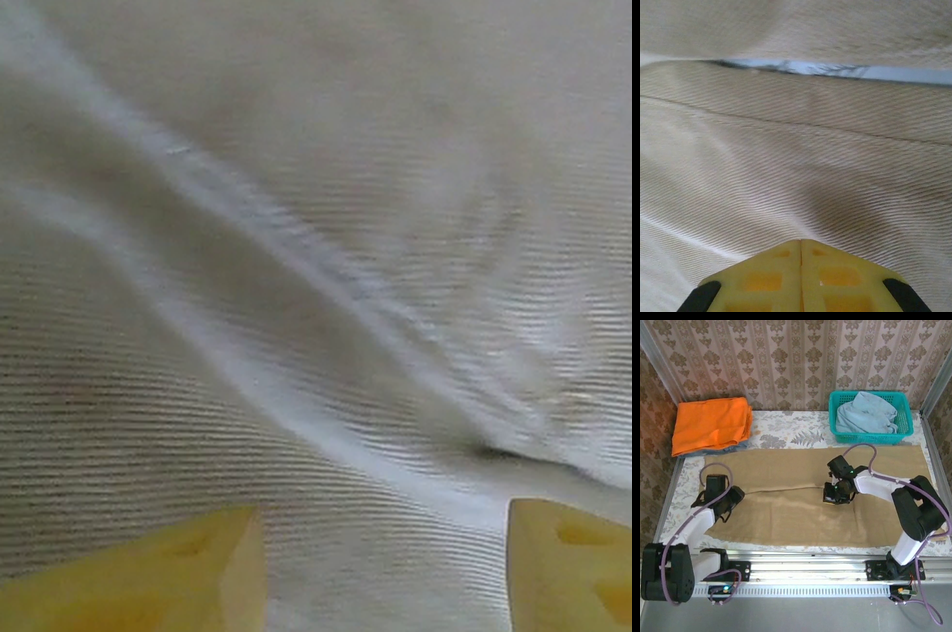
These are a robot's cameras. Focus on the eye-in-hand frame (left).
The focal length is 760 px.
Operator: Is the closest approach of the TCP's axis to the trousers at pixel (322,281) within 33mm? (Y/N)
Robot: Y.
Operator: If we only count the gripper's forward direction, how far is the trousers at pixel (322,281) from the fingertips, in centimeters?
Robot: 4.7cm.
